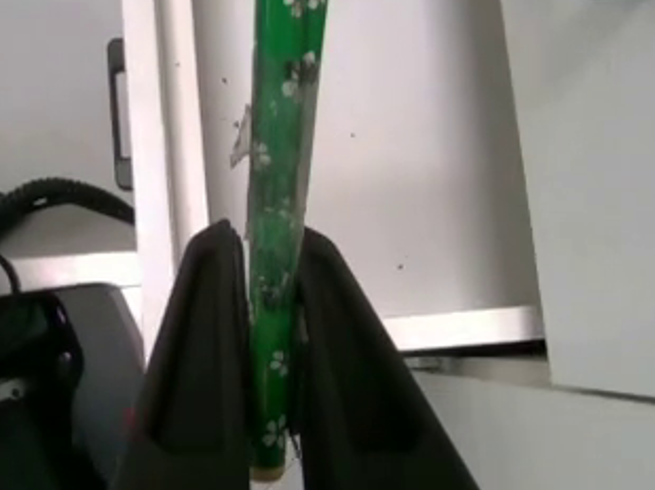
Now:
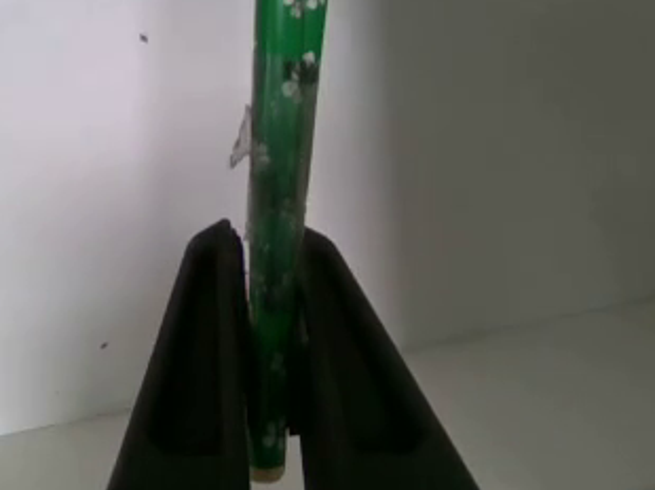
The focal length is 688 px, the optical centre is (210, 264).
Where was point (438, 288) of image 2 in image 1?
[530, 266]
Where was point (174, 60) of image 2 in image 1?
[369, 141]
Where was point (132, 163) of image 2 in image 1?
[346, 191]
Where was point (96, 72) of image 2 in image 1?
[329, 148]
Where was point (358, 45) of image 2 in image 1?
[471, 130]
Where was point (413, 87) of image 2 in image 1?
[506, 151]
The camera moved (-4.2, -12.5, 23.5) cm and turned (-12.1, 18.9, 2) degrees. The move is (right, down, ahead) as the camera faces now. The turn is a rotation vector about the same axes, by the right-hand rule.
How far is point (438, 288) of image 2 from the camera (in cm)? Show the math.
In image 1: (530, 266)
Lens distortion: small
Corrected for the turn = (530, 266) rotated by (12.1, -18.9, -2) degrees = (284, 117)
Shift in y = 117 − 288 = -171 px
Pixels from centre = 117 − 264 = -147 px
Depth = (focal length × move down − pixels from centre × move ahead) / shift = (688 × (-12.5) − (-147) × 23.5) / (-171) = (-8600 − (-3454.5)) / (-171) = -5145.5 / (-171) = 30.1 cm
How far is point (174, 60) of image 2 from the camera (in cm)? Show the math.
In image 1: (369, 141)
Lens distortion: small
Corrected for the turn = (369, 141) rotated by (12.1, -18.9, -2) degrees = (134, -16)
Shift in y = -16 − 60 = -76 px
Pixels from centre = -16 − 264 = -280 px
Depth = (focal length × move down − pixels from centre × move ahead) / shift = (688 × (-12.5) − (-280) × 23.5) / (-76) = (-8600 − (-6580)) / (-76) = -2020 / (-76) = 26.6 cm
